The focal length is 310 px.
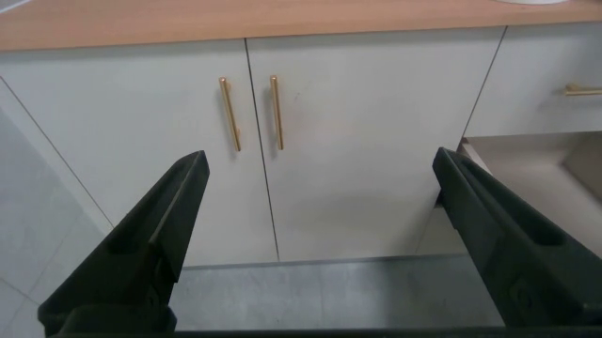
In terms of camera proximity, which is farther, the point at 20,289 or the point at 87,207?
the point at 87,207

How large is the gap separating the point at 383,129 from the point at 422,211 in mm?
310

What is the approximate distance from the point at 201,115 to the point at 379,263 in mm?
741

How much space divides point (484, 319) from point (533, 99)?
636 mm

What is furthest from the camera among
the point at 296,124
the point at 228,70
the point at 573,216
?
the point at 573,216

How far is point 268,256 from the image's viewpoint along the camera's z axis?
89.0 cm

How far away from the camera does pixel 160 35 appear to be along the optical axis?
0.433 metres

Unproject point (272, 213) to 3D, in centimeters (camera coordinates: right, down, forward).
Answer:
(-6.3, 10.1, 75.2)

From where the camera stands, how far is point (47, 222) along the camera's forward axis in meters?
0.582

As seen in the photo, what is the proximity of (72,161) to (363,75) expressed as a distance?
1.826 feet

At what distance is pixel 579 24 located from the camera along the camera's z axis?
1.549 ft

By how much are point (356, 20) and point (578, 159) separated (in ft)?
2.260

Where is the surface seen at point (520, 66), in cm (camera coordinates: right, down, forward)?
(37.7, -18.0, 51.9)

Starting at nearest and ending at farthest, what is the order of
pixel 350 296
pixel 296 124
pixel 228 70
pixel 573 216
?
pixel 228 70, pixel 296 124, pixel 573 216, pixel 350 296

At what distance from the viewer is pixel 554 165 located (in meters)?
0.778

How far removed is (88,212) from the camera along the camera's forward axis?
0.684 m

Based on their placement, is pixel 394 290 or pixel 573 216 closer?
pixel 573 216

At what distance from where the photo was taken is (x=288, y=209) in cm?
74.8

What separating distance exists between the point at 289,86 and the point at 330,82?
0.069 metres

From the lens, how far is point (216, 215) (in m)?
0.737

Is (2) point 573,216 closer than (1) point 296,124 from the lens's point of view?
No

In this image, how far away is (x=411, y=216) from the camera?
2.625 feet

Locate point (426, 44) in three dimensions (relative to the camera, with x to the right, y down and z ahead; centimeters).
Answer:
(20.0, -19.9, 48.0)
